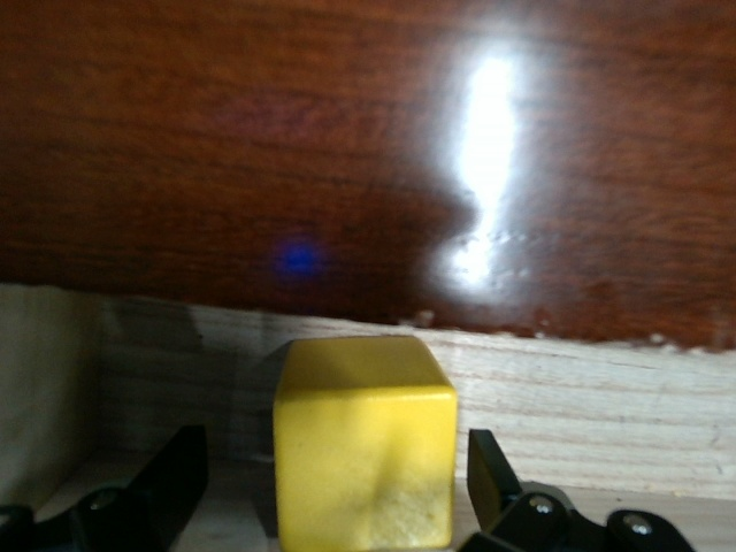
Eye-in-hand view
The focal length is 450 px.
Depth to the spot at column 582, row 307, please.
7.7 cm.
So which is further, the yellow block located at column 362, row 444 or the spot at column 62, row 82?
The yellow block located at column 362, row 444.
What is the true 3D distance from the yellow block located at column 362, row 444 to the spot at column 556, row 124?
8.9 cm.
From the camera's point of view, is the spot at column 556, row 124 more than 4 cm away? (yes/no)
Yes.
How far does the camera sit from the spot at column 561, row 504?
10.3 cm.
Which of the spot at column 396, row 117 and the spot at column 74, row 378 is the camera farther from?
The spot at column 74, row 378.
